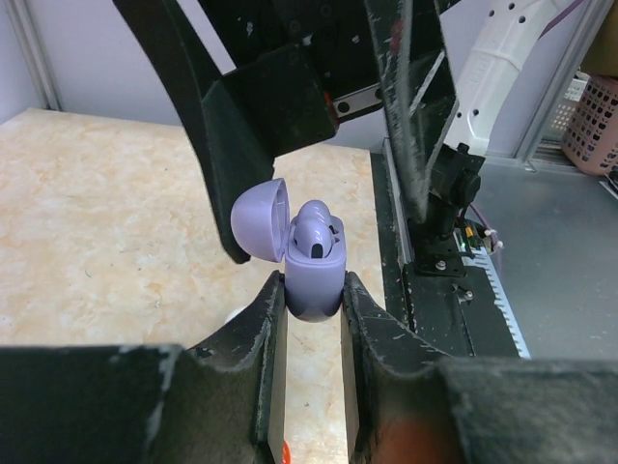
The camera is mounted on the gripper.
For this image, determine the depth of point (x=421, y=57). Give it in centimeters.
15.7 cm
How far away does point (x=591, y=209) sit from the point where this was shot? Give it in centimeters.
67.7 cm
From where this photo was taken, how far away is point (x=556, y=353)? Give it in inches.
1.3 in
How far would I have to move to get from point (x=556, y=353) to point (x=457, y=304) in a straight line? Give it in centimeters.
46.7 cm
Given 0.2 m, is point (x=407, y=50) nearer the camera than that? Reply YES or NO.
YES
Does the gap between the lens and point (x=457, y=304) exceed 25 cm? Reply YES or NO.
YES
